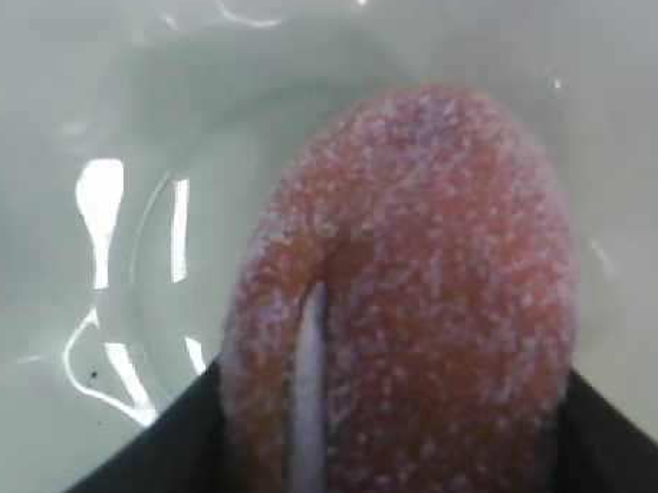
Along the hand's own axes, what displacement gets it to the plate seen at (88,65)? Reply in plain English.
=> Travel 2.2 in left, 2.0 in up and 1.3 in forward.
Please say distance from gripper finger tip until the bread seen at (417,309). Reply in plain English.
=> Close to 1.3 in.
